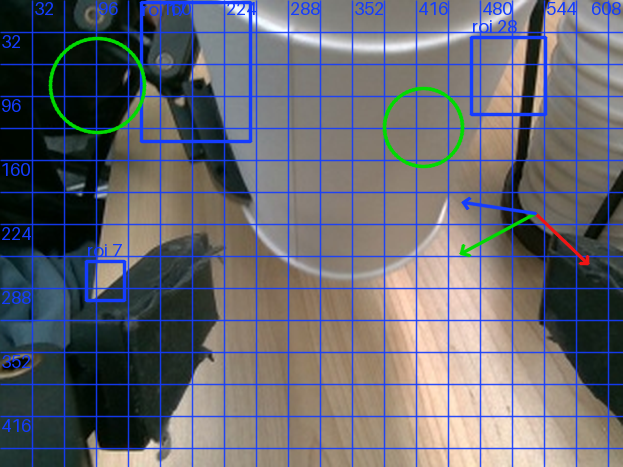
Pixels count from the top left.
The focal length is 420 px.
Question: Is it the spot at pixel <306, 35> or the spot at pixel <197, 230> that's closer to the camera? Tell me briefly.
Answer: The spot at pixel <306, 35> is nearer the lens.

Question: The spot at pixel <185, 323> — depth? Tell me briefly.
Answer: The spot at pixel <185, 323> sits about 8.1 cm away.

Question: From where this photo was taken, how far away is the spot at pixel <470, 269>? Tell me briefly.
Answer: It's about 24.4 cm away.

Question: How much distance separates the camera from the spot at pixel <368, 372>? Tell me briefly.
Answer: Estimated at 22.1 cm.

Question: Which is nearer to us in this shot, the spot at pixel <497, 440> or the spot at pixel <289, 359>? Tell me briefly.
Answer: Looks like the spot at pixel <497, 440>.

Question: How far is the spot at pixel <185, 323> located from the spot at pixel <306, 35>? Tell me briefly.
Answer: It's about 5.8 cm.

